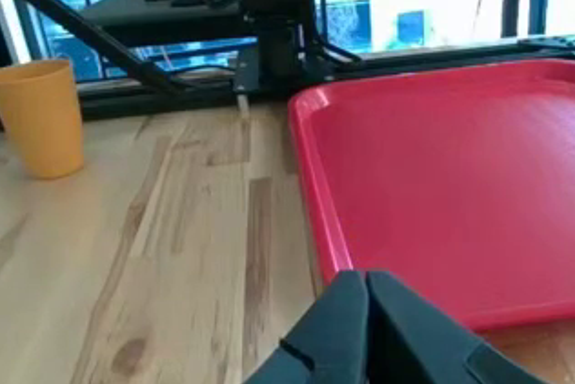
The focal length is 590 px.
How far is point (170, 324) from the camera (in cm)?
36.2
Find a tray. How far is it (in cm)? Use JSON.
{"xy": [514, 182], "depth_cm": 48.1}
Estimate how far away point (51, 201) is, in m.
0.534
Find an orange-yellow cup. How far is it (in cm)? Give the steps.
Location: (33, 88)
Endpoints: (26, 65), (48, 177)
Apparent size = √((48 - 26)² + (177 - 65)²) = 114 px
Actual size ≈ 11.1 cm
Depth = focal length · actual size / apparent size = 590 · 11.1 / 114 = 57.4 cm
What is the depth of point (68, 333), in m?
0.362
